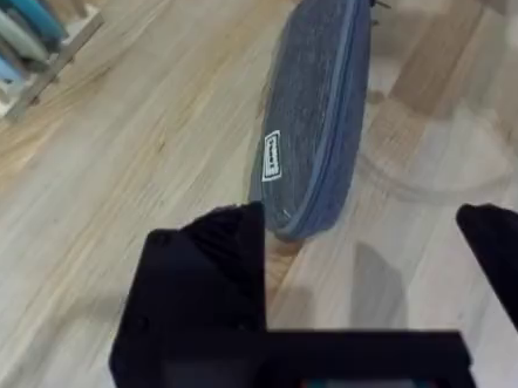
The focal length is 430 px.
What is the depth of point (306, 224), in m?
0.30
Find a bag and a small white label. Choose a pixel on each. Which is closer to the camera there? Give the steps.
Bag: at (301, 176), depth ≈ 29.3 cm
Small white label: at (271, 170), depth ≈ 32.7 cm
Compare the depths: 29.3 < 32.7
Answer: bag
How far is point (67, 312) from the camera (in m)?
0.32
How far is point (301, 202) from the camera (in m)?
0.29
